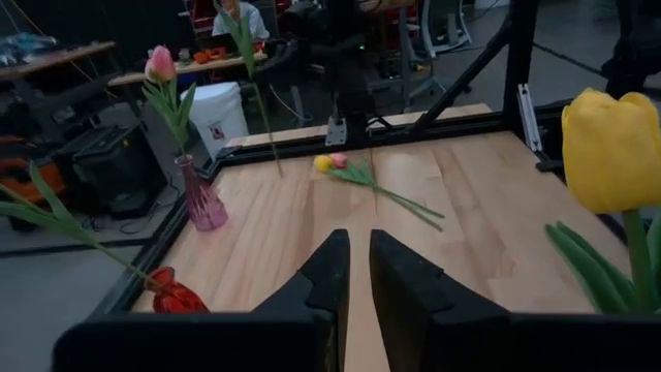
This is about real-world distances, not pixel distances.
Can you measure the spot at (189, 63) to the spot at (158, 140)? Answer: Measured in 3D, the distance from the spot at (189, 63) to the spot at (158, 140) is 0.99 metres.
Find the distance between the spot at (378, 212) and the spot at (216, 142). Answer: The vector from the spot at (378, 212) to the spot at (216, 142) has a length of 2.30 metres.
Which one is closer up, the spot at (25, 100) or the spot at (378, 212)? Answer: Measured from the camera, the closer of the spot at (25, 100) and the spot at (378, 212) is the spot at (378, 212).
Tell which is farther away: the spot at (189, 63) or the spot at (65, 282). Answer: Between the spot at (189, 63) and the spot at (65, 282), the one lying at greater depth is the spot at (189, 63).
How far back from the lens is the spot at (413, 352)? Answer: Seen from the camera, the spot at (413, 352) lies at a depth of 0.07 metres.
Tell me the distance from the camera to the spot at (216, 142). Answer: Along the camera's viewing axis, the spot at (216, 142) is 2.64 metres out.
